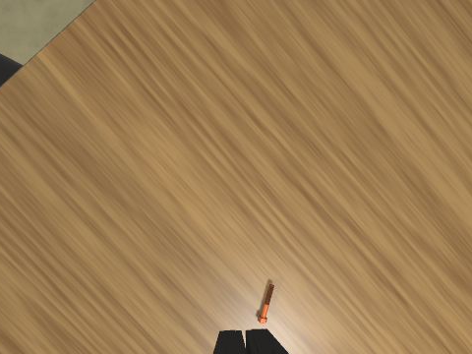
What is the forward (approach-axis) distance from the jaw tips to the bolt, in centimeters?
~28.7cm.

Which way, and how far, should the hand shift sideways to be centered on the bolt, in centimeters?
Right 6.4cm.

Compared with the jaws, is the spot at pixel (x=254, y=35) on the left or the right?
Right.

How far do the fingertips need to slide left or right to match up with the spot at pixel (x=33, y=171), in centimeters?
Left 19.1cm.

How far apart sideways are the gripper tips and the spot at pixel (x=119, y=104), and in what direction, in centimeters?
Left 9.7cm.

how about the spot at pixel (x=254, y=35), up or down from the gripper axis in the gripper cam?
Up.

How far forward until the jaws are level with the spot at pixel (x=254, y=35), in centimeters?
~30.0cm.

